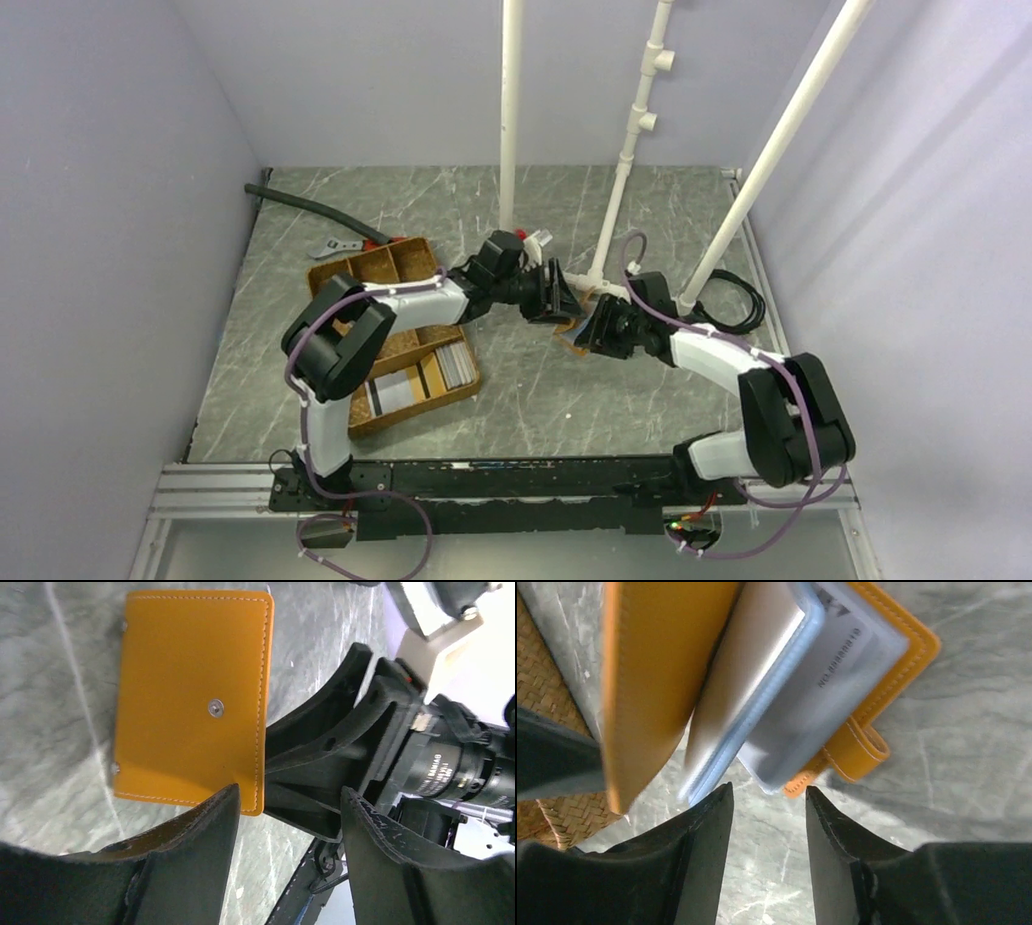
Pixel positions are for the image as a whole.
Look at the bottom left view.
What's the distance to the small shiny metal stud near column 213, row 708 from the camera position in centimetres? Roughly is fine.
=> 15 centimeters
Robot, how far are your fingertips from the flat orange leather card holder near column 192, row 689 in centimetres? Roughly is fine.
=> 7 centimeters
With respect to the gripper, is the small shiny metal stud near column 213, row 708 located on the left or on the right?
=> left
